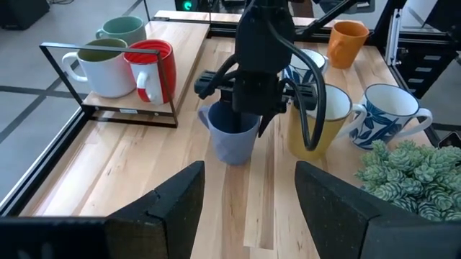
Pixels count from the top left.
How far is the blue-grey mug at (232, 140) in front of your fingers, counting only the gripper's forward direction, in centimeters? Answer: About 24.7cm along the axis.
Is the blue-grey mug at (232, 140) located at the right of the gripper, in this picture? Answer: no
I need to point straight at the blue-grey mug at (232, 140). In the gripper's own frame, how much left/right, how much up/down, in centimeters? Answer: You'd move 1.1cm to the left and 8.5cm down.
